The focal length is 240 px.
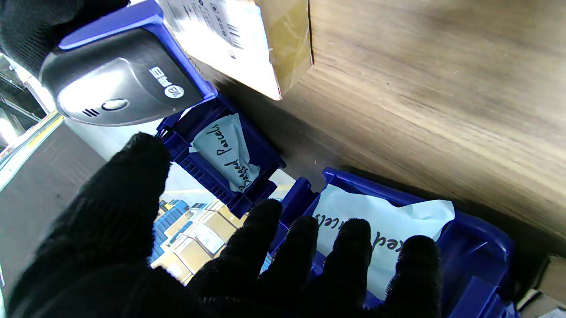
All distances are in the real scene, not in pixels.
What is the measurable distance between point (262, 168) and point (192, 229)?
0.292 metres

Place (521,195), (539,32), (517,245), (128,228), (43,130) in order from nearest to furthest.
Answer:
1. (128,228)
2. (539,32)
3. (521,195)
4. (517,245)
5. (43,130)

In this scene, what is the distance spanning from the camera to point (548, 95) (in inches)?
4.13

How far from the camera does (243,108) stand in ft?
1.344

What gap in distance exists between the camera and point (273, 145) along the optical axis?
468 millimetres

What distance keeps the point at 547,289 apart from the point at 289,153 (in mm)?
330

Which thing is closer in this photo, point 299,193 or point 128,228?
point 128,228

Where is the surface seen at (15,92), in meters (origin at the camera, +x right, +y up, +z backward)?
(-4.182, 1.161, -3.852)

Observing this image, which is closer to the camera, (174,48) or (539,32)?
(539,32)

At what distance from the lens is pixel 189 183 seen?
2.314 feet

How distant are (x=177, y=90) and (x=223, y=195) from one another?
0.958 feet

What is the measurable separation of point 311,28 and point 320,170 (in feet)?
0.820

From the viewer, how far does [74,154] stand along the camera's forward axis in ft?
2.669

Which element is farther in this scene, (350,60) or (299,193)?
(299,193)

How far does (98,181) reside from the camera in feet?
0.222

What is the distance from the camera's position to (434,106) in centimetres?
15.2

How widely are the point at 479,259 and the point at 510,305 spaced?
0.033 meters

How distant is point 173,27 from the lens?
219 mm

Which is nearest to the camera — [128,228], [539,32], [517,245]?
[128,228]

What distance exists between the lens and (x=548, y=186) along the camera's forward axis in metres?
0.138

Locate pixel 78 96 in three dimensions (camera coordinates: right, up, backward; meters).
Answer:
(-0.110, 0.038, -0.137)

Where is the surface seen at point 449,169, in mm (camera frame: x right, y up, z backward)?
(139, -5, -186)

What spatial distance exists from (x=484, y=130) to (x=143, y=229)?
0.180 m
